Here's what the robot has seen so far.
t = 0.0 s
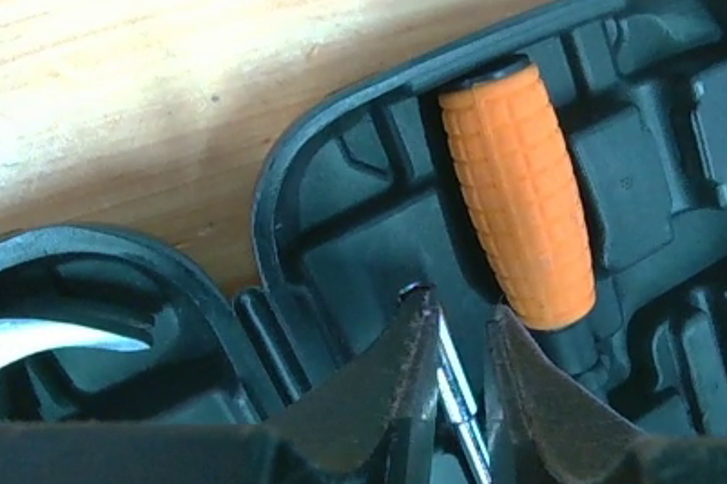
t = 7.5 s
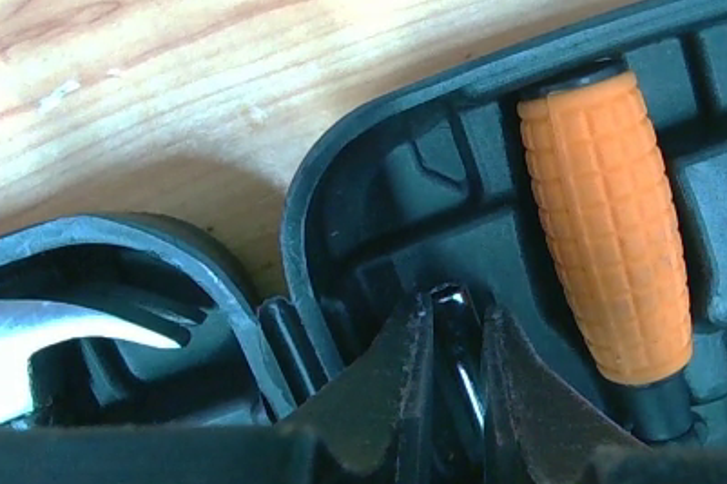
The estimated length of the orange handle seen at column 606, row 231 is 0.058 metres.
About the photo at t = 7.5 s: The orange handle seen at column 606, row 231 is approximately 0.023 metres in width.
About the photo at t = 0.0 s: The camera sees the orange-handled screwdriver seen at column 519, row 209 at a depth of 0.159 metres.
